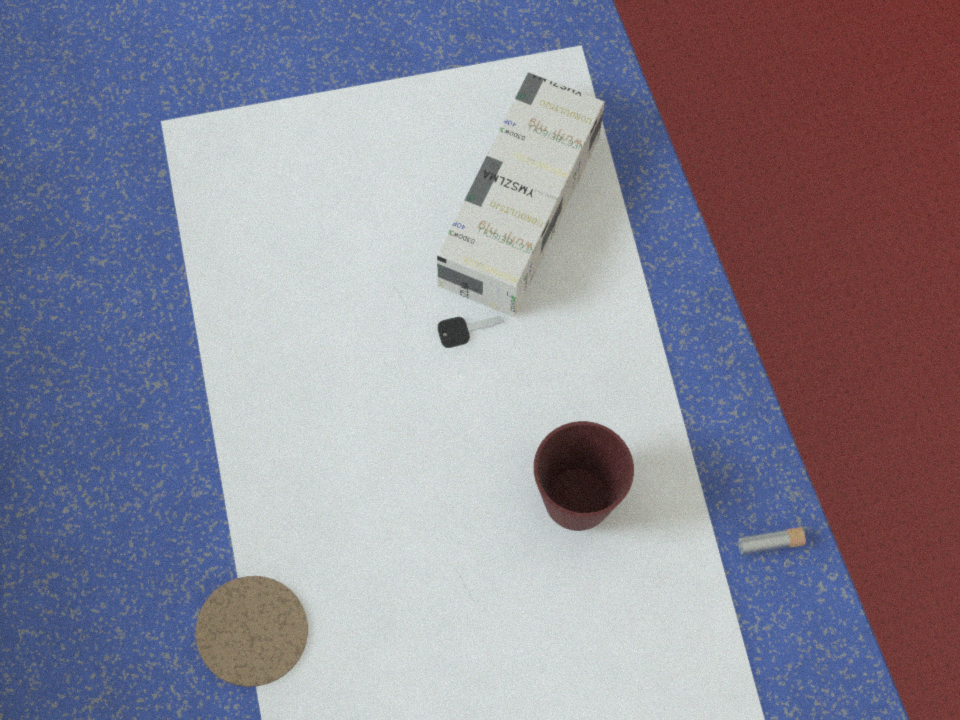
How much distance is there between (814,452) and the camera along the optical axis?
2.18 meters

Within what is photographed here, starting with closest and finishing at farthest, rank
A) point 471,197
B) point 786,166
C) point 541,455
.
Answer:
point 541,455 < point 471,197 < point 786,166

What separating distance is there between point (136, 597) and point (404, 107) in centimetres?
47.4

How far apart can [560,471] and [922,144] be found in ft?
3.70

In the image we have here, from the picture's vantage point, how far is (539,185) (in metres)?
1.44

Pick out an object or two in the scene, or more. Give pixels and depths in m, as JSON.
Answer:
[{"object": "box", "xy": [520, 194], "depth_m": 1.435}, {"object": "key", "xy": [462, 329], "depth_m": 1.455}]

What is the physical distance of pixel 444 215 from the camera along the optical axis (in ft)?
4.91

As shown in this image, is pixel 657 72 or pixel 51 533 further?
pixel 657 72

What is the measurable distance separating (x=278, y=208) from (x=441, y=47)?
20.8 cm

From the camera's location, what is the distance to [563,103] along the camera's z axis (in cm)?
146.7

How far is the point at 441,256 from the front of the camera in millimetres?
1415

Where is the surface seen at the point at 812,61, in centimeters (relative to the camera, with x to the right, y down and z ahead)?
(44.4, -39.8, 238.4)

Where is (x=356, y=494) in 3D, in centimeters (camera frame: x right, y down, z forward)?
(-9.7, 10.6, 140.5)

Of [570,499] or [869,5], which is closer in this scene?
[570,499]

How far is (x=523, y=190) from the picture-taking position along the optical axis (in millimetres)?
1437

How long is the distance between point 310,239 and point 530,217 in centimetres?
19.1

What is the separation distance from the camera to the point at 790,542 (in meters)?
1.38

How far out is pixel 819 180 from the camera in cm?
231.8
